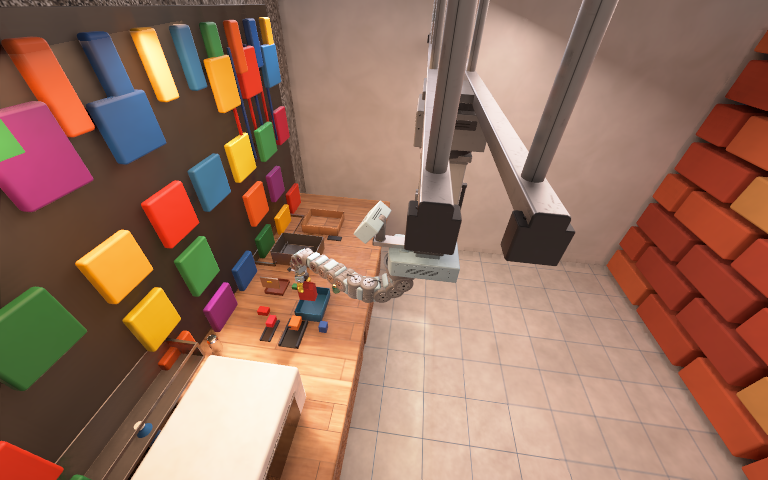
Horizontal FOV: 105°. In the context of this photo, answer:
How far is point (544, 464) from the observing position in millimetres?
2211

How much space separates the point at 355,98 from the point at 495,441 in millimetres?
3325

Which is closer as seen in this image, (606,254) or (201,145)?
(201,145)

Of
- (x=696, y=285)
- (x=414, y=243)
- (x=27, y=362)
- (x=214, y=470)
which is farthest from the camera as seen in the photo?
(x=696, y=285)

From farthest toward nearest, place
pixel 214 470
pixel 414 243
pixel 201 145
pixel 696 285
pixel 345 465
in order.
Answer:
pixel 696 285 → pixel 345 465 → pixel 201 145 → pixel 214 470 → pixel 414 243

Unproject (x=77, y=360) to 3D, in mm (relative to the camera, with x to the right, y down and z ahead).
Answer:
(-1177, 463, 1136)

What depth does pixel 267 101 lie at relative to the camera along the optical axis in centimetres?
233.6

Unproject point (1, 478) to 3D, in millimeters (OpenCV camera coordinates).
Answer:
(-1162, 724, 899)

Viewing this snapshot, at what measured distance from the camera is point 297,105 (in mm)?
3152

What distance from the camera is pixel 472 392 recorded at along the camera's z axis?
8.542 feet

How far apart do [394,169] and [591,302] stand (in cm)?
277.6

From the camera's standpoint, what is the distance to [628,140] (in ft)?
9.71

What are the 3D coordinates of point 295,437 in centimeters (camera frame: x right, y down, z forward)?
(-44.0, 98.1, 147.0)

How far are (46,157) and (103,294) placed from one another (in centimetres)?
52.7

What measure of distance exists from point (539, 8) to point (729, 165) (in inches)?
80.67

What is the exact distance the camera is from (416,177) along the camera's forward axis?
3.50 m

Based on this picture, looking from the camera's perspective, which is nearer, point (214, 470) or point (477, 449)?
point (214, 470)

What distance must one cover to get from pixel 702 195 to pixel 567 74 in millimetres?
3587

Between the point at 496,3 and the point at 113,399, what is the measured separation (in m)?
3.58

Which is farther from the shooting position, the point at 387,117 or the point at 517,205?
the point at 387,117

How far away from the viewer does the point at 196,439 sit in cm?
117.6

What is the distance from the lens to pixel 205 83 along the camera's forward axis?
5.188 feet

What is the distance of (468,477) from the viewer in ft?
7.00
